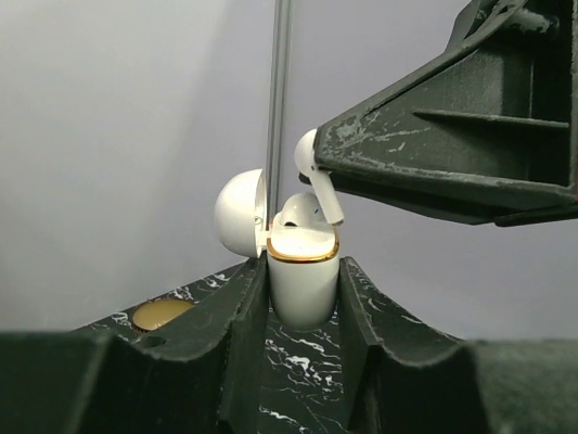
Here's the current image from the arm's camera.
[request] What's the depth of the spot at pixel [9, 84] in this frame (inches)?
[reply] approximately 23.3 inches
[request] What's the depth of the spot at pixel [311, 65] in this frame (inches)?
[reply] approximately 38.0 inches
[request] What's the depth of the spot at pixel [203, 96] in this frame (inches)?
[reply] approximately 34.0 inches
